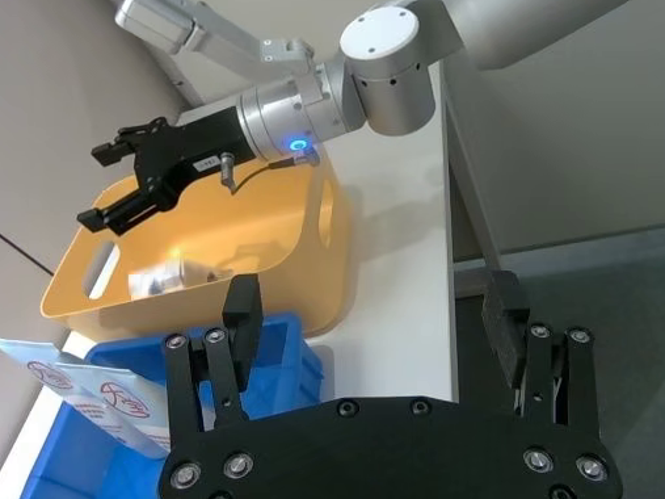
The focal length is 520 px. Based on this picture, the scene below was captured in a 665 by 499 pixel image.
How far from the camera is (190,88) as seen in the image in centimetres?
95.7

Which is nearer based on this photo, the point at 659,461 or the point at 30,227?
the point at 30,227

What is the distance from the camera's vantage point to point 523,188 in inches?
42.38

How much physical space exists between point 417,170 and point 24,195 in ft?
1.569

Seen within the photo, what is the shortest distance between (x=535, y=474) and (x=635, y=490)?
1.052 meters

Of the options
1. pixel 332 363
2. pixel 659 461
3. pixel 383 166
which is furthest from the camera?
pixel 659 461

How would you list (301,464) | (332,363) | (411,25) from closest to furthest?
(301,464) < (411,25) < (332,363)

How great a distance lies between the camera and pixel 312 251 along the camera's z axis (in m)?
0.462

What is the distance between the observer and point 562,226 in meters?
1.161

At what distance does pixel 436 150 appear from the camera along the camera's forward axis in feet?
2.109

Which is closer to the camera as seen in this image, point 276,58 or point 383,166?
point 276,58

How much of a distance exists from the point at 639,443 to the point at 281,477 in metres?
1.111

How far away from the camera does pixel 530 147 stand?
0.992 m

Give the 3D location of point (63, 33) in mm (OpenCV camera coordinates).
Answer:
(-380, -305, 729)

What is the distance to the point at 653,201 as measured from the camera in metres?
1.086

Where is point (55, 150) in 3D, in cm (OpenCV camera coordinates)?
(-36.4, -13.1, 68.6)

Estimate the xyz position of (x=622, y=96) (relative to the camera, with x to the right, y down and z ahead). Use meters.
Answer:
(0.521, -0.275, 0.894)

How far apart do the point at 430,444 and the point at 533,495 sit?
23 millimetres

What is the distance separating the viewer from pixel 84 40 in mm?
766

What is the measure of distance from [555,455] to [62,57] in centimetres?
80.6

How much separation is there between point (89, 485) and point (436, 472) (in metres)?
0.468

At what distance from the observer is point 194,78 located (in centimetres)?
93.4

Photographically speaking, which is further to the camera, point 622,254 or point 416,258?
point 622,254
